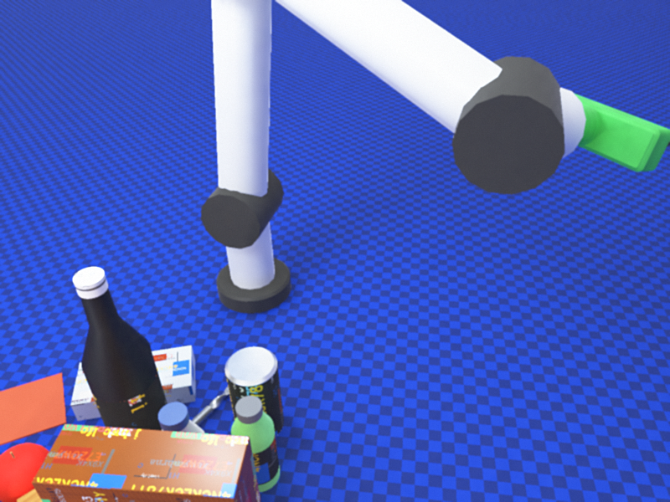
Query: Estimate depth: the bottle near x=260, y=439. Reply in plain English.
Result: The camera is separated from the bottle near x=260, y=439 by 0.665 m.
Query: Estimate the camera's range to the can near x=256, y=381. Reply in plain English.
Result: The distance between the lens and the can near x=256, y=381 is 0.706 m.
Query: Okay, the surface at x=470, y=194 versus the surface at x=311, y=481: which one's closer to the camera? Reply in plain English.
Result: For the surface at x=470, y=194 versus the surface at x=311, y=481, closer to the camera is the surface at x=311, y=481.
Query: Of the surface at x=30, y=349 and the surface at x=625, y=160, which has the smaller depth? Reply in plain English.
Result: Between the surface at x=30, y=349 and the surface at x=625, y=160, the lens is nearest to the surface at x=625, y=160.
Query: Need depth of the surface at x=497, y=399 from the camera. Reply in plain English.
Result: The surface at x=497, y=399 is at a depth of 0.826 m.
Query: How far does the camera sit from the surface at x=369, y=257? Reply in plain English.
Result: Seen from the camera, the surface at x=369, y=257 lies at a depth of 1.109 m.
